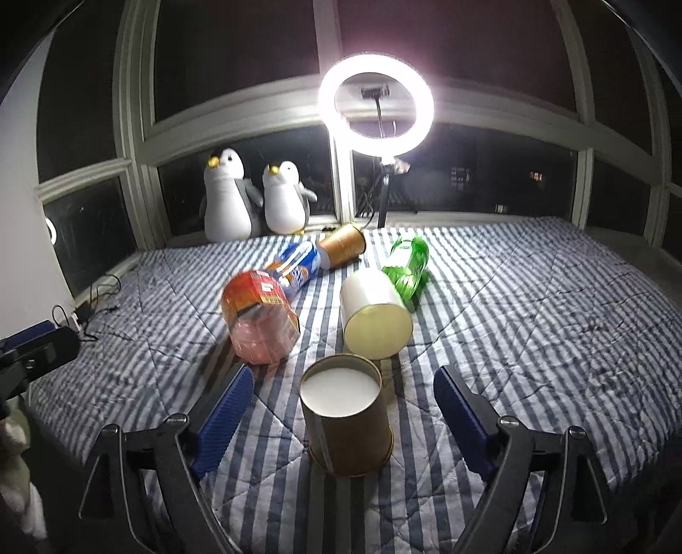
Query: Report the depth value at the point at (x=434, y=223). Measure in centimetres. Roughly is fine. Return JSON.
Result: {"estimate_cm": 72}
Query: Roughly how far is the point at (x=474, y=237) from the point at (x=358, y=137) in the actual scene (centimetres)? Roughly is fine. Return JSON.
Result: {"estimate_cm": 37}
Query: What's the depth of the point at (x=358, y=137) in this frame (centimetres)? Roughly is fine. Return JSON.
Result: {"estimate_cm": 55}
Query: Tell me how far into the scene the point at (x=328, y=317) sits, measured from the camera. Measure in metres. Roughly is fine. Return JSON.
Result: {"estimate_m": 0.36}
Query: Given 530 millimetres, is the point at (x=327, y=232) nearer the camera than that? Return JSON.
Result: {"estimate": false}
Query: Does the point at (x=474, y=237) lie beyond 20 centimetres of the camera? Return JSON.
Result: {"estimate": true}
